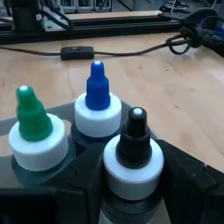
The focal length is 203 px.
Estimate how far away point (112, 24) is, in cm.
45.0
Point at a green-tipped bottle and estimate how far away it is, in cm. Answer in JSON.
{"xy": [37, 134], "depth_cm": 9.3}
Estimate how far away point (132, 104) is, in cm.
27.1
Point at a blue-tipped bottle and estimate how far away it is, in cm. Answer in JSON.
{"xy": [96, 111], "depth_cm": 10.6}
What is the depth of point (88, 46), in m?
0.406
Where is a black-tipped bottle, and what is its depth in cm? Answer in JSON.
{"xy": [132, 163], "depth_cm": 8.3}
